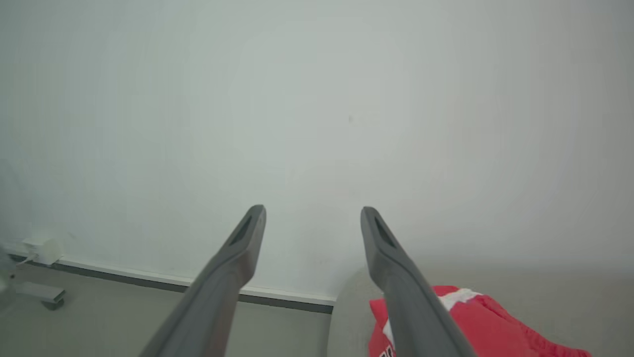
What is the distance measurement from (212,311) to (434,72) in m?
0.49

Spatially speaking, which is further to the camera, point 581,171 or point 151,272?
point 151,272

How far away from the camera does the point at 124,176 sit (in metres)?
0.62

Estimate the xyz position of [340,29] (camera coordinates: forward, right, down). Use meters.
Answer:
(0.405, 0.042, -0.286)

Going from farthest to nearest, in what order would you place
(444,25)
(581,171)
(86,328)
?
(86,328) → (581,171) → (444,25)

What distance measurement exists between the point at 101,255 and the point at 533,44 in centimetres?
122.8

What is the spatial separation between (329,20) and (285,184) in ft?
1.07

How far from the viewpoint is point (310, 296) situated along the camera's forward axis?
0.72m

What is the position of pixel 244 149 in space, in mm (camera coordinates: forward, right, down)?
(536, -159, -106)

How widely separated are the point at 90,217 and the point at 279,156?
0.65m

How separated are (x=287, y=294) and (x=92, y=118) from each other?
683 mm

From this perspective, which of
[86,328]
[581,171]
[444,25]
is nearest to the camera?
[444,25]

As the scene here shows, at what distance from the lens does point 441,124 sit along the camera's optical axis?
0.45 metres

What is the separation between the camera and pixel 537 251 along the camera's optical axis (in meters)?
0.54

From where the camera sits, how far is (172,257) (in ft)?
2.41

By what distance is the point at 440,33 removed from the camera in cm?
38.4

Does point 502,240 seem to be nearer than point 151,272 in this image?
Yes

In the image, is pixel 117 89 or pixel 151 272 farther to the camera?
pixel 151 272

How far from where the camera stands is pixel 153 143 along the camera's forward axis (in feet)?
1.85

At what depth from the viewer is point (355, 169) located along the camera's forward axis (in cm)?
51.7

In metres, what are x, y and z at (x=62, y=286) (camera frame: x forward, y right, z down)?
(0.794, -0.880, 0.309)

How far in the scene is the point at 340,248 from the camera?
0.62 metres

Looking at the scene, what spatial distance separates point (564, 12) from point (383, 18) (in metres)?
0.28
